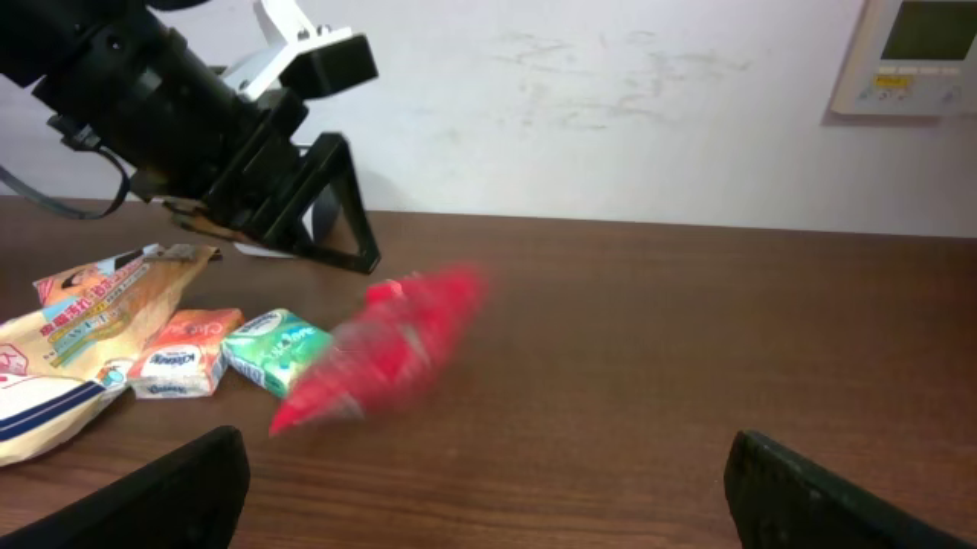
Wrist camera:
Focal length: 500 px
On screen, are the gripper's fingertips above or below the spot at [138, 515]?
above
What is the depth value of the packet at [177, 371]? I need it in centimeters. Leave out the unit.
33.2
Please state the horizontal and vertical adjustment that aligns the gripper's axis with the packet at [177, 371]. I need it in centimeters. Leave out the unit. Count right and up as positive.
(-20.8, -12.7)
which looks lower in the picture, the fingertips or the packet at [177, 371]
the fingertips
